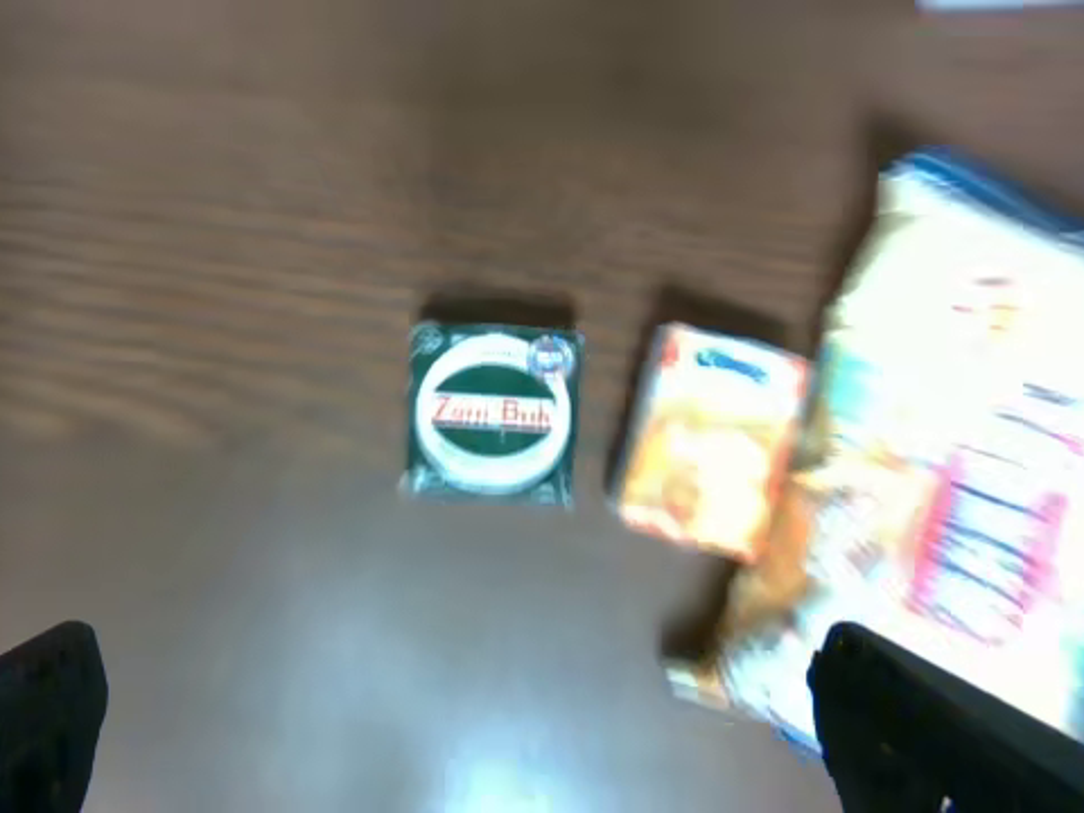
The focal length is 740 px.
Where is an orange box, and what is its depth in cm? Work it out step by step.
Location: (705, 436)
Endpoints: (680, 543), (736, 338)
Size in the image = sqrt((736 - 680)^2 + (543 - 338)^2) = 213 px
Physical size ≈ 7.5 cm
Distance = focal length * physical size / size in the image = 740 * 7.5 / 213 = 26.1 cm
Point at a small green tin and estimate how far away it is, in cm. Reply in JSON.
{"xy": [491, 412], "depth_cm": 26.7}
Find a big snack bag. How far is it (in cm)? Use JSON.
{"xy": [988, 430], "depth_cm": 24.7}
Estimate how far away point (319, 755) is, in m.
0.30
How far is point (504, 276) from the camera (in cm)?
29.0
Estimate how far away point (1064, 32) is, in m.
0.28
